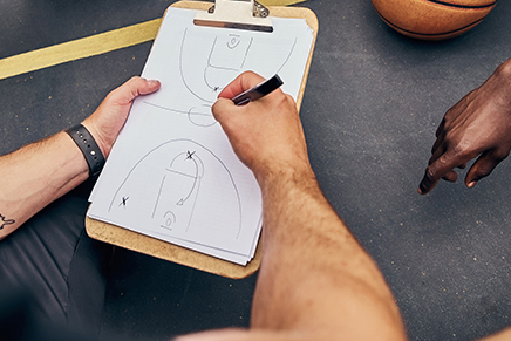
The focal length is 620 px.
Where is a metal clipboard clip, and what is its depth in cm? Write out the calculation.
Pixel: (237, 8)
Edges: (193, 16), (270, 13)
Size in pixels = sqrt((270 - 193)^2 + (16 - 13)^2) = 77 px
True size: about 10.3 cm
Distance from the camera = focal length * true size / size in pixels = 620 * 10.3 / 77 = 82.9 cm
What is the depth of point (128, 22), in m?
1.177
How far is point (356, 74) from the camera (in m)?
1.079
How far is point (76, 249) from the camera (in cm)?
80.4
